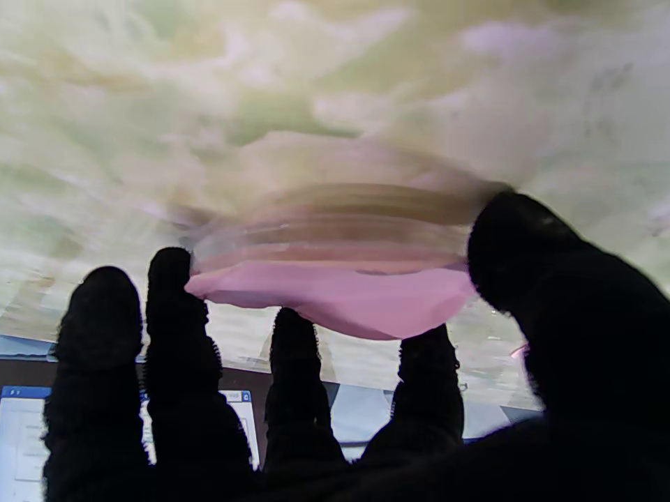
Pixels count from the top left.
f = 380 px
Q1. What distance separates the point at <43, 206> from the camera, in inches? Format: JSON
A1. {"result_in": 4.6}

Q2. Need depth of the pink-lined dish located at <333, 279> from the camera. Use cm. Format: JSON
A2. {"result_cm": 10.3}

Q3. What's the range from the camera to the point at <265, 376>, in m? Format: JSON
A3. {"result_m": 0.480}

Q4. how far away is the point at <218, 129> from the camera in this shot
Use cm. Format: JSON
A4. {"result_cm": 8.5}

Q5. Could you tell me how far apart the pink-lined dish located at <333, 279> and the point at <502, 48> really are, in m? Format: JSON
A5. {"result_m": 0.062}

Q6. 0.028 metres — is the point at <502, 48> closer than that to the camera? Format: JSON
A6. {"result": false}

